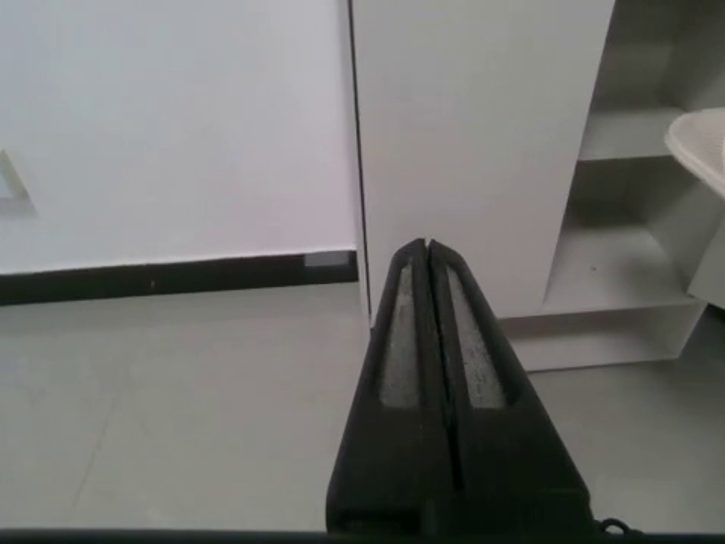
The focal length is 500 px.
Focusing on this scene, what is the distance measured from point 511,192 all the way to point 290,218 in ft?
1.309

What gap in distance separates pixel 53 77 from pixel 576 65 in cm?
65.3

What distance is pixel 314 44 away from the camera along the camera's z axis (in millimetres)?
652

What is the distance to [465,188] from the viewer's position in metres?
0.513

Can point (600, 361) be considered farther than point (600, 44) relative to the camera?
Yes

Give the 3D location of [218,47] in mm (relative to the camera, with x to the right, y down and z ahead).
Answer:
(-190, -296, 652)

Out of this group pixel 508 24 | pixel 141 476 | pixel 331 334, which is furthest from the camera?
pixel 331 334

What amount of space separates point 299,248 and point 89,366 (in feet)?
1.228

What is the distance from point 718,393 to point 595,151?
42.6cm

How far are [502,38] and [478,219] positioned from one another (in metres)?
0.188

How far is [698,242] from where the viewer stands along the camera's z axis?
2.014 ft

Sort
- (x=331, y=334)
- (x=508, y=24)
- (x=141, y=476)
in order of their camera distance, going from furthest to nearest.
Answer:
1. (x=331, y=334)
2. (x=141, y=476)
3. (x=508, y=24)

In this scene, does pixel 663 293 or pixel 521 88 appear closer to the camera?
pixel 521 88

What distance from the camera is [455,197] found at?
0.519m

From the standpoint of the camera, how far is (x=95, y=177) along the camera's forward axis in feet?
2.453

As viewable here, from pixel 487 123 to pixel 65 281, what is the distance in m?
0.742

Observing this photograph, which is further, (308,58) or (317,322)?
(317,322)

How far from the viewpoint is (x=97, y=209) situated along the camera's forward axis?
2.555 feet

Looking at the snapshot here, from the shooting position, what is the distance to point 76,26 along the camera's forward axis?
0.631 m

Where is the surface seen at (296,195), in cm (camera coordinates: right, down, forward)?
(-10.3, -12.1, 78.2)

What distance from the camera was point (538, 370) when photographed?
0.729 meters

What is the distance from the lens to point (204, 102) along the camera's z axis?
2.268 ft

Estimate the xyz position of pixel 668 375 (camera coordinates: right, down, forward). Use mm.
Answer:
(468, 159, 711)
